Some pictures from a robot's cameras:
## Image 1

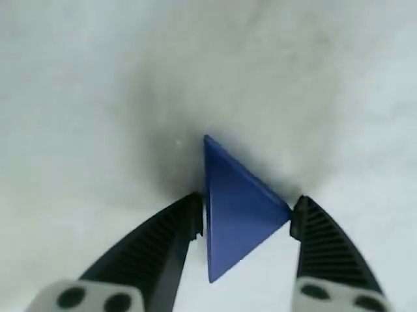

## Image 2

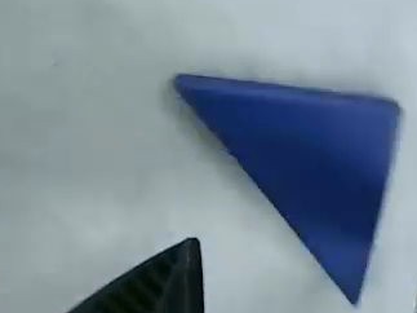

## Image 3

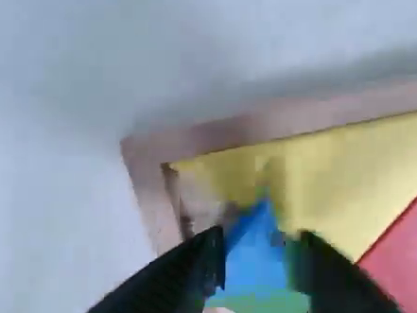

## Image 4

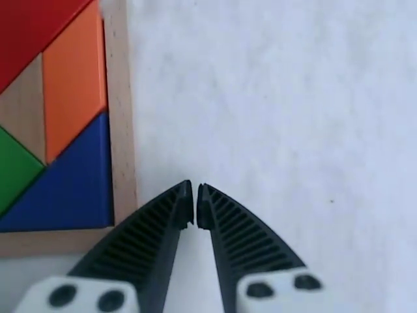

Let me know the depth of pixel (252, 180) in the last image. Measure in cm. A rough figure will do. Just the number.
13
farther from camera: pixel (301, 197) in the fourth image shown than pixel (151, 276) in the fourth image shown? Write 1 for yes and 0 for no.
1
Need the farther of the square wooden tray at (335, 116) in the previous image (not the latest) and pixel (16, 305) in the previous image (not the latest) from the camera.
pixel (16, 305) in the previous image (not the latest)
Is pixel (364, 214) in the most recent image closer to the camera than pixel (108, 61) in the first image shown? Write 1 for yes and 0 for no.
0
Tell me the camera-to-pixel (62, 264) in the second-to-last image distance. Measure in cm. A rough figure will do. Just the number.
15
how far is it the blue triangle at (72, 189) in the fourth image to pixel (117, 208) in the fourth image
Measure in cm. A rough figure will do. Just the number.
2
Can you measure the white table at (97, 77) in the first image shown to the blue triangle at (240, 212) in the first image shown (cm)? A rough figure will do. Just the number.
7
